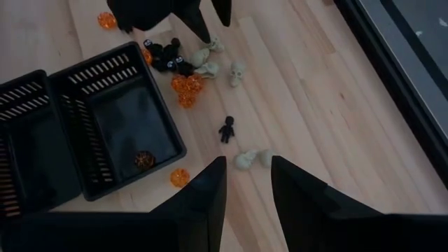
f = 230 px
**Lateral offset direction of the translucent orange bead-like pumpkin seen at (179,178) relative to the TCP: left or right?**
Left

**Determine if the end effector, advanced 360 millimeters along its pointing direction, would still be short of the skull seen at (239,66).**
No

**Going 310 millimeters along the direction the fingers point: short of the translucent orange bead-like pumpkin seen at (179,178) still?**
No

**Is moving up or moving down in the wrist cam view what aims the gripper at the translucent orange bead-like pumpkin seen at (179,178)?**
Down

**on the wrist cam picture how far up or down is the skull seen at (239,66) from where the fingers aim**
24 millimeters up

